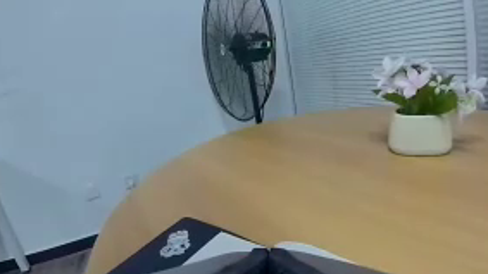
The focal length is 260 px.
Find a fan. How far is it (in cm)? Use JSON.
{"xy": [238, 37], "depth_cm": 135.3}
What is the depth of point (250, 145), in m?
0.674
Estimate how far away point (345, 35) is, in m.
1.235
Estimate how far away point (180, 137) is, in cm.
164.4
